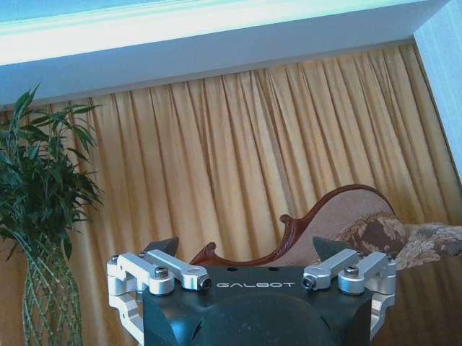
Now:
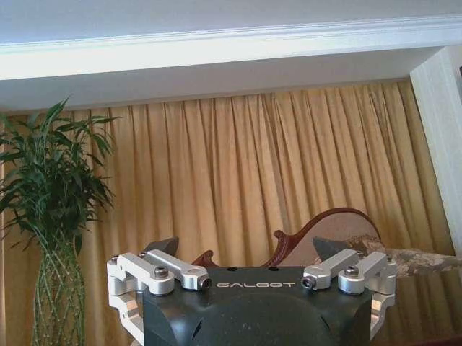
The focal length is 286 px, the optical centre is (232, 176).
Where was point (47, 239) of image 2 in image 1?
[31, 246]
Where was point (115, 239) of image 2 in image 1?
[110, 238]
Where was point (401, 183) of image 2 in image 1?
[409, 154]
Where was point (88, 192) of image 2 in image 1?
[72, 190]
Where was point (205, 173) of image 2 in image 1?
[200, 160]
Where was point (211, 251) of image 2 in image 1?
[213, 244]
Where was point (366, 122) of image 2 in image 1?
[368, 92]
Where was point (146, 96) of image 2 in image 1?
[128, 81]
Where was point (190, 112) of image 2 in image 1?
[179, 96]
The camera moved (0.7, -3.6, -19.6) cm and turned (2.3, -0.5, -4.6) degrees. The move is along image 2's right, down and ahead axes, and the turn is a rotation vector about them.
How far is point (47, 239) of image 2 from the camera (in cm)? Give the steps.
In image 1: (31, 246)
Lens distortion: small
Without the rotation = (31, 246) rotated by (-2.3, 0.5, 4.6) degrees = (27, 241)
Shift in x = 27 - 47 = -20 px
Pixels from centre = 27 - 232 = -205 px
Depth = (focal length * move right - pixels from centre * move ahead) / shift = (286 * 0.7 - (-205) * (-19.6)) / (-20) = (200.2 - 4018) / (-20) = -3817.8 / (-20) = 190.9 cm
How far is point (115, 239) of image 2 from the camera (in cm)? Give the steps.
In image 1: (110, 238)
Lens distortion: small
Without the rotation = (110, 238) rotated by (-2.3, 0.5, 4.6) degrees = (107, 240)
Shift in x = 107 - 115 = -8 px, too small to triangulate
Depth ≈ 262.1 cm
